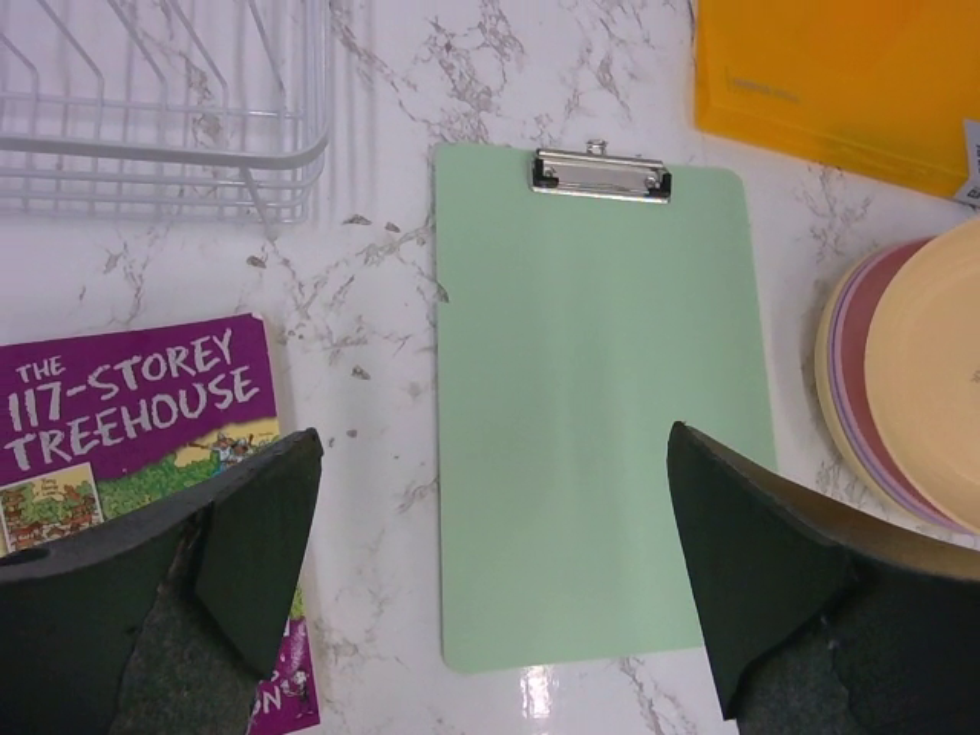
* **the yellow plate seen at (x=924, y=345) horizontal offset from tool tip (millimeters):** right by 276
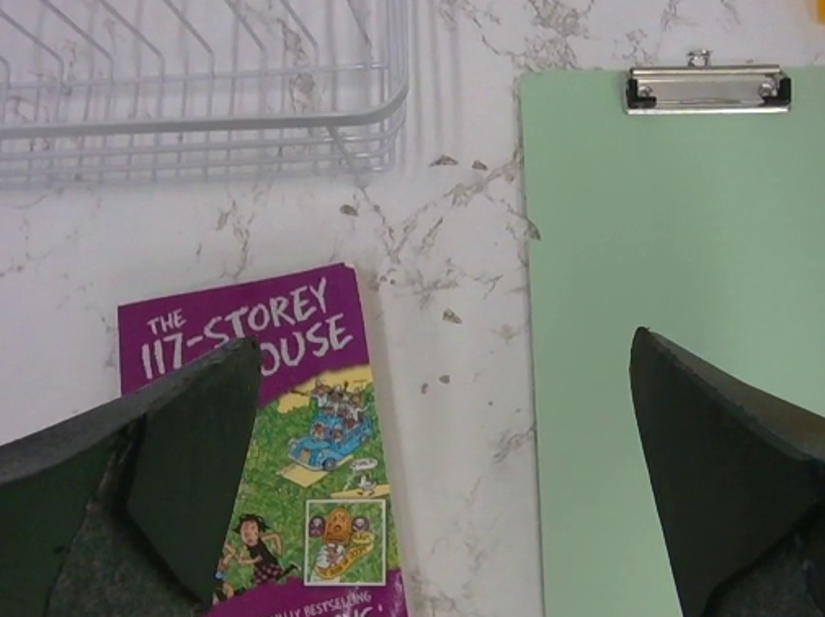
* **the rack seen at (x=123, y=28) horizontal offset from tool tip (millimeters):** left by 204
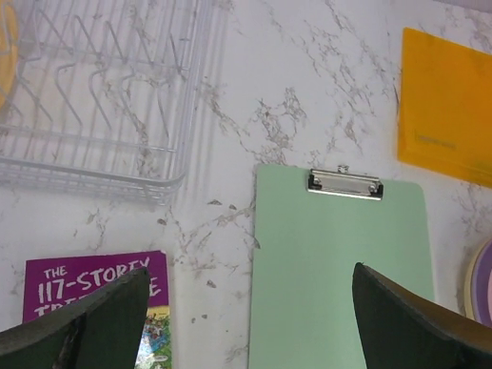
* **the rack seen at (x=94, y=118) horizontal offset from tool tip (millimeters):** left by 179
